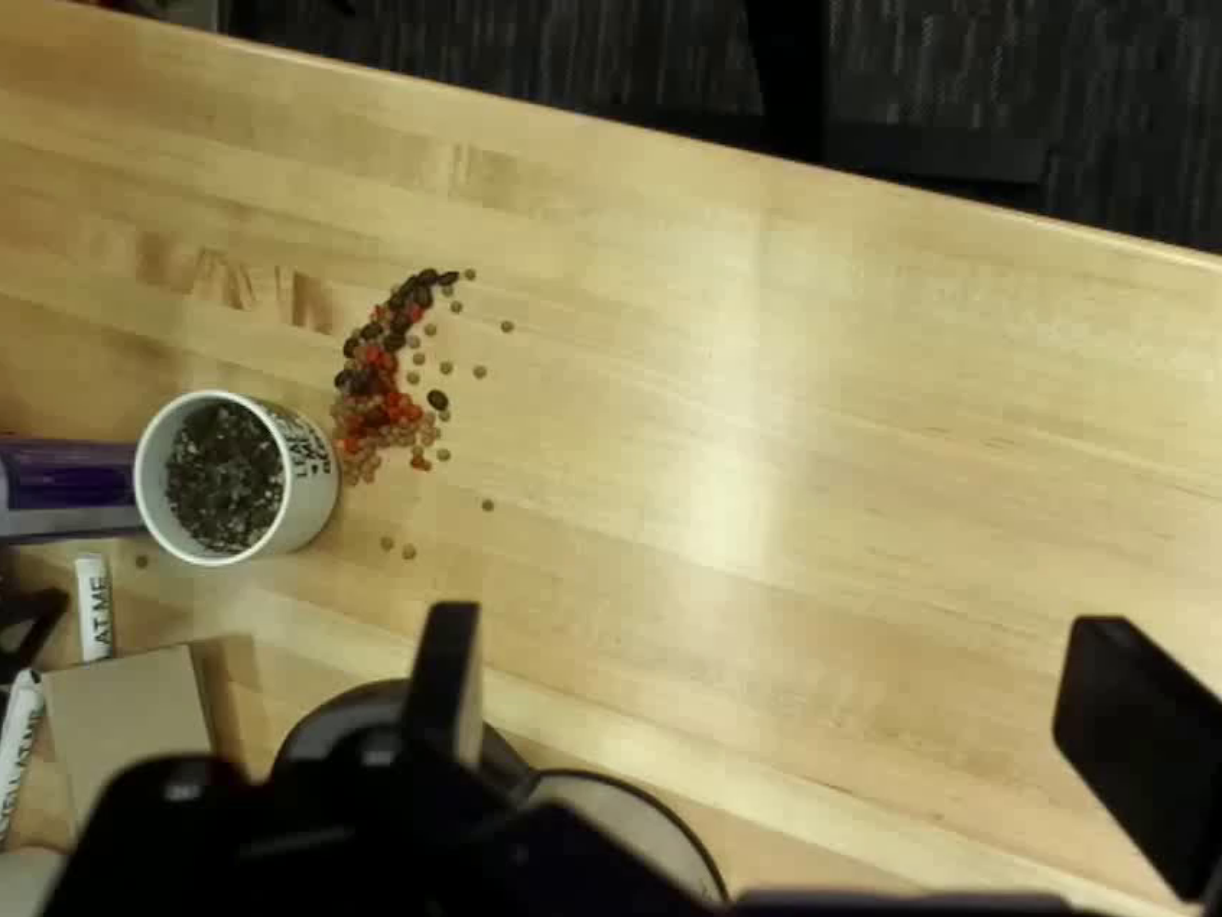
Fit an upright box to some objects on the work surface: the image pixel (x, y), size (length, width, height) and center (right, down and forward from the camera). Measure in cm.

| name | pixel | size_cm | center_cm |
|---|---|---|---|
| white paper cup | [309, 464] | [8.0, 7.7, 5.5] | [-17.6, 0.9, 50.7] |

